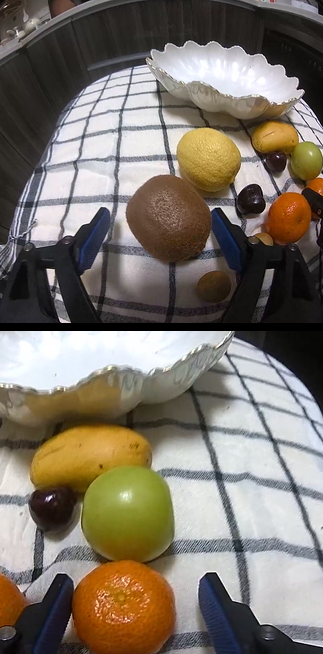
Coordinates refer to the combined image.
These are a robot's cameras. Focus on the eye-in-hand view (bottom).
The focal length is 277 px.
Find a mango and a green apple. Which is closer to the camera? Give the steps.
Mango: at (91, 458), depth ≈ 15.2 cm
Green apple: at (127, 514), depth ≈ 12.1 cm
Comparison: 12.1 < 15.2
Closer to the camera: green apple
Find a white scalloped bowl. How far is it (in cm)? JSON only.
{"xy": [87, 350], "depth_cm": 28.4}
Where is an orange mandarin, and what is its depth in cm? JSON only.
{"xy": [125, 610], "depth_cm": 10.1}
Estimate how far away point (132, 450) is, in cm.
15.6
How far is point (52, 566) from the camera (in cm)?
14.3
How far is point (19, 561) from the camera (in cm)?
14.9
